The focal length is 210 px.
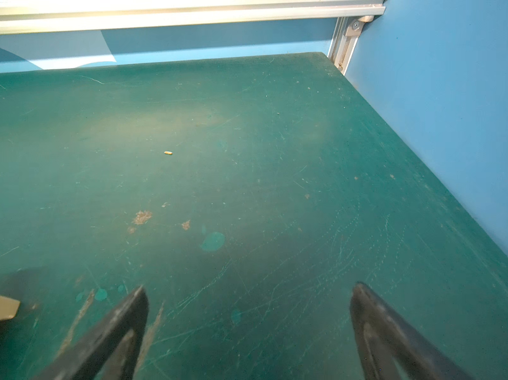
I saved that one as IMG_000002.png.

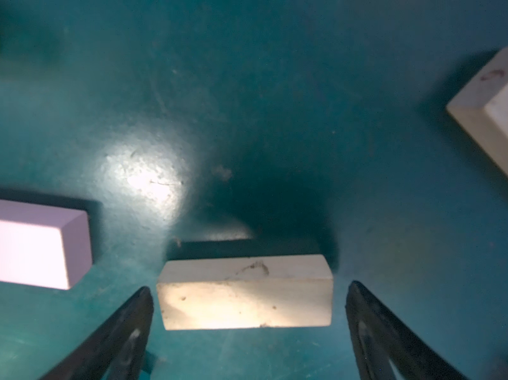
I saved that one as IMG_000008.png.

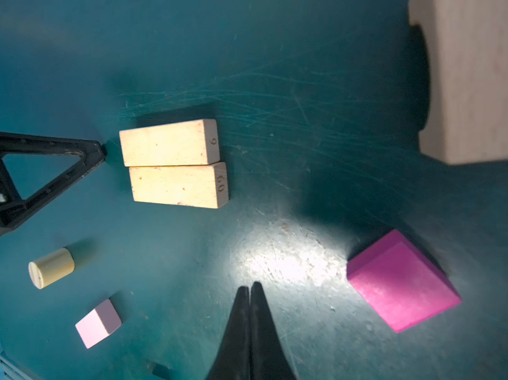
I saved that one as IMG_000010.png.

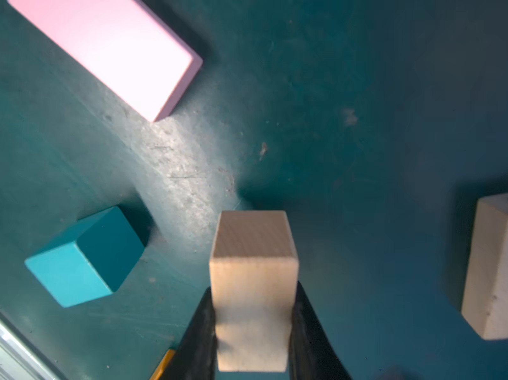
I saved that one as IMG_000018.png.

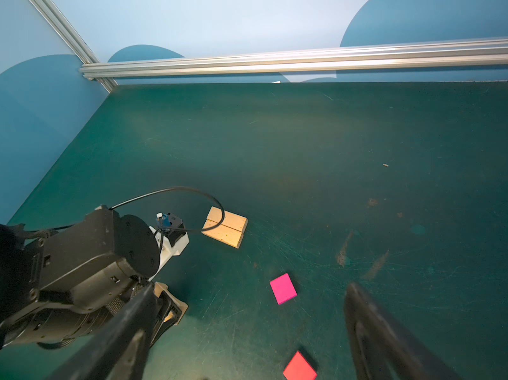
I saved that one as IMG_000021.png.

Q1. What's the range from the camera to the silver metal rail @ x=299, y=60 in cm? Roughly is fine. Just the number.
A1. 47

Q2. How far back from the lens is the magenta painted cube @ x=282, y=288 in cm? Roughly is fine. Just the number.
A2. 33

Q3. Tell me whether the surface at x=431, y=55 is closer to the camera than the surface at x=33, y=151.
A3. yes

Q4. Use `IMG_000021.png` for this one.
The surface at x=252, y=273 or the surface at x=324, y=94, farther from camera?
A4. surface at x=324, y=94

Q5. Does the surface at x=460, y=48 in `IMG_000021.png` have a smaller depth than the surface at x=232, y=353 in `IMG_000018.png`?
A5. no

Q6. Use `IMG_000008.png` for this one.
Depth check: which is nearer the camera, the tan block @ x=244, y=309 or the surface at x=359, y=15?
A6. surface at x=359, y=15

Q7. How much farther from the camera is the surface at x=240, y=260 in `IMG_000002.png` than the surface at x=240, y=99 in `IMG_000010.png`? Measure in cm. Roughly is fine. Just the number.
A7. 5

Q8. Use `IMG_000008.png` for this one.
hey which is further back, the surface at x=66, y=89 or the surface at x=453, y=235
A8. surface at x=453, y=235

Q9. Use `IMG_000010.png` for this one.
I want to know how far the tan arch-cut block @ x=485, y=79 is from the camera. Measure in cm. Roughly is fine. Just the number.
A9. 6

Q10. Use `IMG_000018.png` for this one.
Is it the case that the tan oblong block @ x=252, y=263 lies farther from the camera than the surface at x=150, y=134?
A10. no

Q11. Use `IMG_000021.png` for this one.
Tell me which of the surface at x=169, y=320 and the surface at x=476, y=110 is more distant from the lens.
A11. surface at x=476, y=110

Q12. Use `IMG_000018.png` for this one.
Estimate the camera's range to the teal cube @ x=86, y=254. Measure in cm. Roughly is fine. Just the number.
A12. 9

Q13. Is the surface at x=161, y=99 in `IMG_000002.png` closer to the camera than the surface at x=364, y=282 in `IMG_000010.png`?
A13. no

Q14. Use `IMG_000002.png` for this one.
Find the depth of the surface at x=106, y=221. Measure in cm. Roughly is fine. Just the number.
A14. 18

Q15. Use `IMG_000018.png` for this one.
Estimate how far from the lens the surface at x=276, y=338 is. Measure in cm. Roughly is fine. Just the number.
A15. 9

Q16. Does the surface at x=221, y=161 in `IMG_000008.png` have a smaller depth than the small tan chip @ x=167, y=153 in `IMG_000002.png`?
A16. yes

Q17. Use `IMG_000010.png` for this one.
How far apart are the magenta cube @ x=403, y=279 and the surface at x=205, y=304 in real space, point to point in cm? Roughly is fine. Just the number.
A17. 13

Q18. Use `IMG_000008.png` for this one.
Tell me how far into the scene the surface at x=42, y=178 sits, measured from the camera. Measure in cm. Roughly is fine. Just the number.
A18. 9

